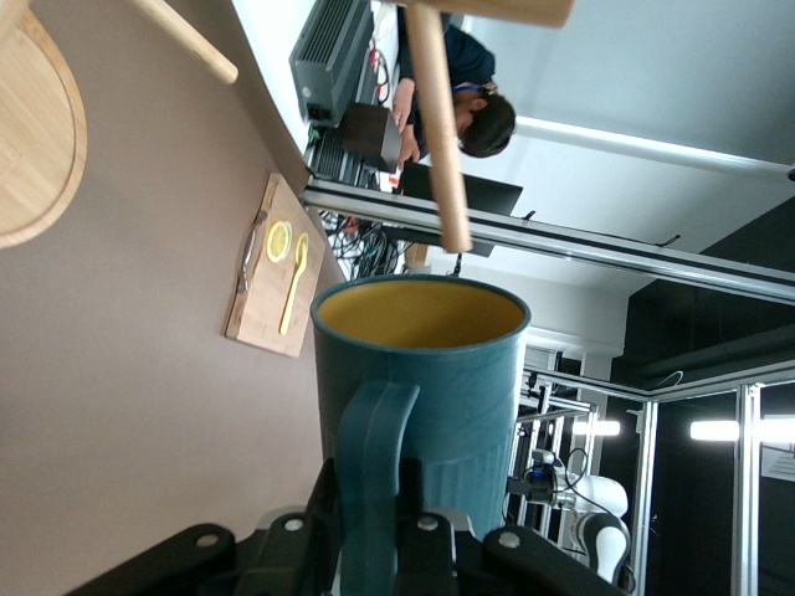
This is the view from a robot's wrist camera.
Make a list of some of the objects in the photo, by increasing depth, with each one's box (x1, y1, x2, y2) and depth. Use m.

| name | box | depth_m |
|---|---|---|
| wooden cutting board | [0, 11, 87, 248] | 0.296 |
| gray electronic device | [289, 0, 374, 127] | 0.666 |
| wooden cutting board | [226, 174, 327, 358] | 0.680 |
| yellow lemon slice | [266, 220, 292, 263] | 0.699 |
| yellow spoon | [279, 232, 309, 335] | 0.813 |

